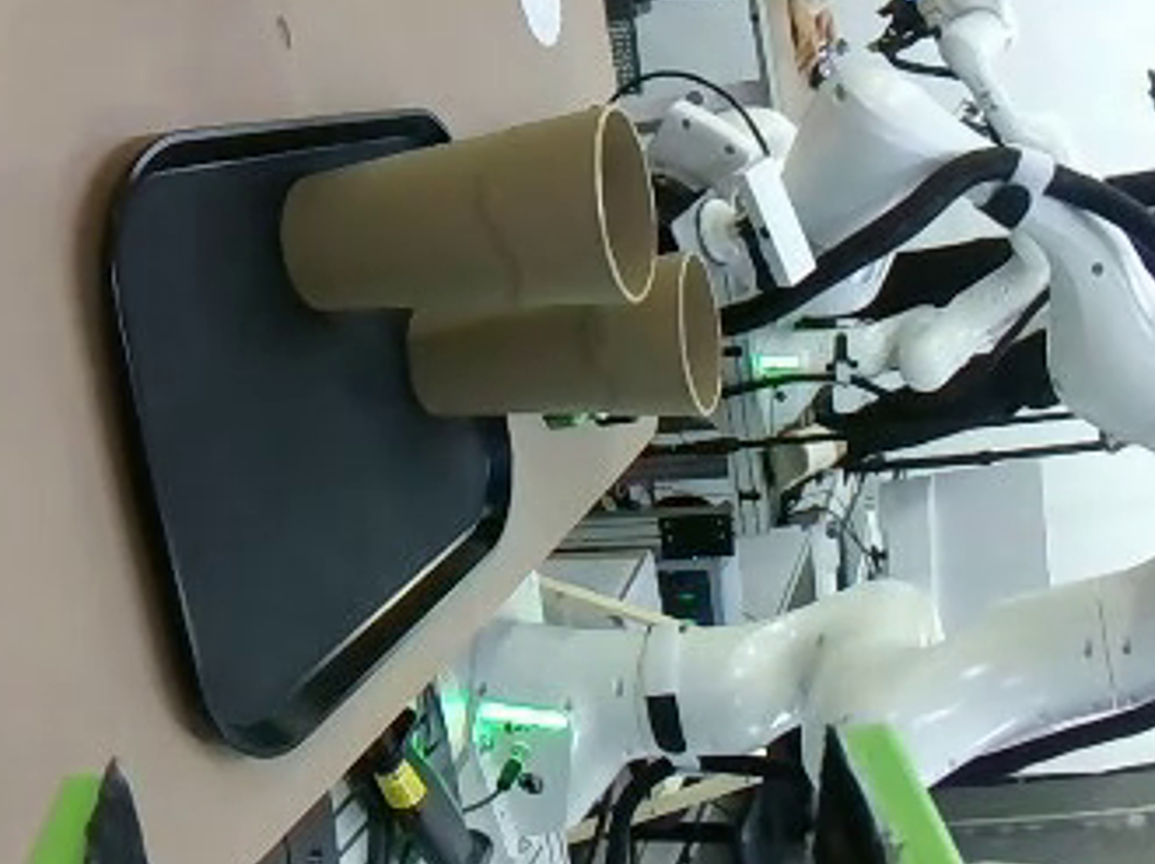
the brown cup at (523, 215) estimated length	17.2 cm
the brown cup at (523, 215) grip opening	7.3 cm
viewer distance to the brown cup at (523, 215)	52.0 cm
